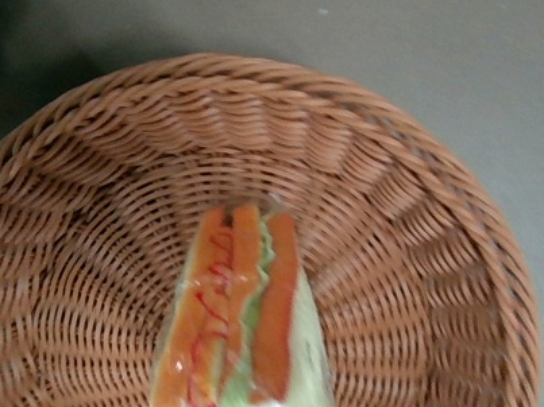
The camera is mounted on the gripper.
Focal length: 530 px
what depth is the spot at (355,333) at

0.270 m

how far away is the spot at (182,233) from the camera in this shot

0.274 m

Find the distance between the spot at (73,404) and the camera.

0.288 m

